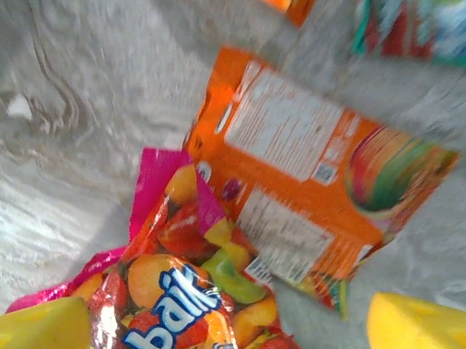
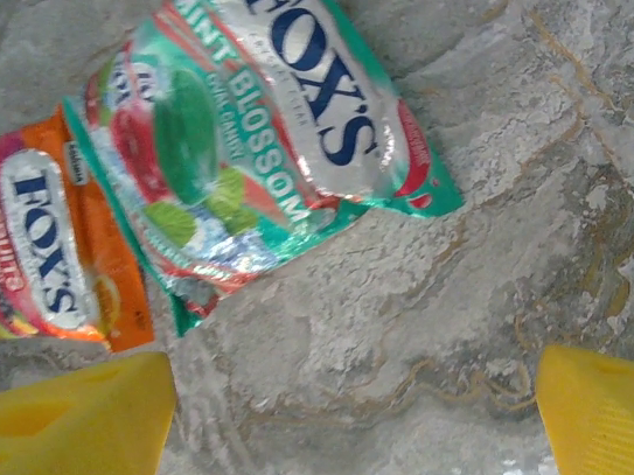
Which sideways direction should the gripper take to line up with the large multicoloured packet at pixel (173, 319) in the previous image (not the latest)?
Left

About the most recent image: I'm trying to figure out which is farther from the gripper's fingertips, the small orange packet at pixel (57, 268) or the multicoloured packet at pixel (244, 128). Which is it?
The small orange packet

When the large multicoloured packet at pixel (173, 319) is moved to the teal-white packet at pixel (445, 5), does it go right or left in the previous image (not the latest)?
Right

